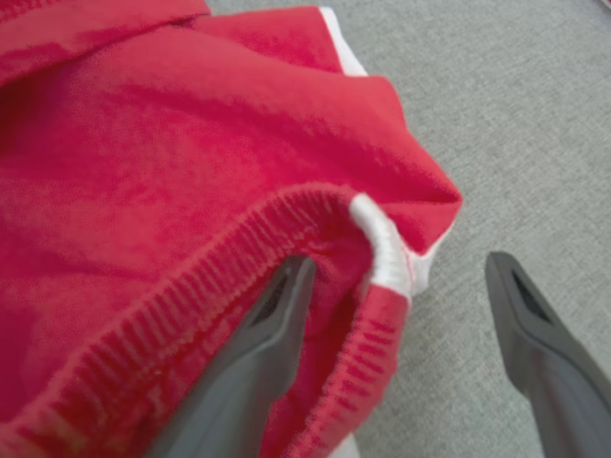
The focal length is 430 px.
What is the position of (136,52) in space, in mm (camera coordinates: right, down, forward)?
(-42, -45, 114)

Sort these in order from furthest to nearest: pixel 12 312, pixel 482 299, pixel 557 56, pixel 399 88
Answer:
pixel 557 56 > pixel 399 88 > pixel 482 299 > pixel 12 312

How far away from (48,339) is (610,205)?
181mm

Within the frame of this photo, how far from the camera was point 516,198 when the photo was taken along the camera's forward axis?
14.5cm

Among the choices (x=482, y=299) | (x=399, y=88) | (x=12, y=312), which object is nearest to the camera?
(x=12, y=312)

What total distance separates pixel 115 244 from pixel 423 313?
7.9 cm

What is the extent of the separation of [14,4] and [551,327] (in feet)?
0.45

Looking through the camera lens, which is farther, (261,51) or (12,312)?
(261,51)

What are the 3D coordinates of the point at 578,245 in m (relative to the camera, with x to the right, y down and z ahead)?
(0.097, 0.007, 0.141)

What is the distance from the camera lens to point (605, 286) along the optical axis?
0.445 ft

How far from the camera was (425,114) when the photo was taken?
155 mm

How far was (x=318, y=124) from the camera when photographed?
0.349ft

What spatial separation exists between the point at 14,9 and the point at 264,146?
0.06m

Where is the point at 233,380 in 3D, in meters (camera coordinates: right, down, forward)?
(-0.011, 0.024, 0.073)

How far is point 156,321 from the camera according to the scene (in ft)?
0.29

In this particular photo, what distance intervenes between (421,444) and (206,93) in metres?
0.10

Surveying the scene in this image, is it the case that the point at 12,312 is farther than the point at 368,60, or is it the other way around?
the point at 368,60

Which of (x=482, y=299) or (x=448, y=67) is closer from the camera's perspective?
(x=482, y=299)

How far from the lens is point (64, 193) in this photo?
10.4 cm

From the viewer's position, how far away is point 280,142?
110 mm

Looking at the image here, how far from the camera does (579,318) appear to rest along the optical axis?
129mm

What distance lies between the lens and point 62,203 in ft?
0.34

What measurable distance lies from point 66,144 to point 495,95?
15.0cm
